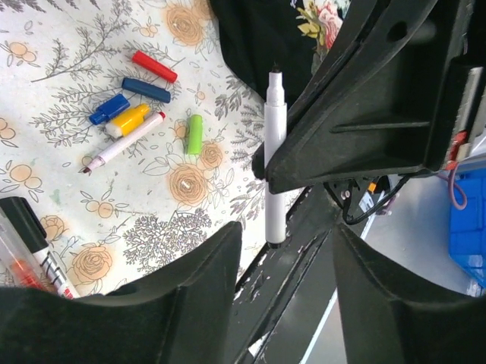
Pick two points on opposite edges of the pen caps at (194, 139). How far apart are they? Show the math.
Real span ~ 4.1 cm
Edge pixels: (194, 155), (195, 115)
Span in the image = sqrt((195 - 194)**2 + (155 - 115)**2) = 40 px
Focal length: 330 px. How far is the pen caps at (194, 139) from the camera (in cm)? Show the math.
Depth = focal length * real span / span in the image = 330 * 4.1 / 40 = 33.8 cm
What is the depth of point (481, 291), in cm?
81.0
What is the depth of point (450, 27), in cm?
12.9
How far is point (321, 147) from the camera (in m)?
0.142
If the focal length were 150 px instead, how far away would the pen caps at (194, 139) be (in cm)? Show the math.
Depth = focal length * real span / span in the image = 150 * 4.1 / 40 = 15.4 cm
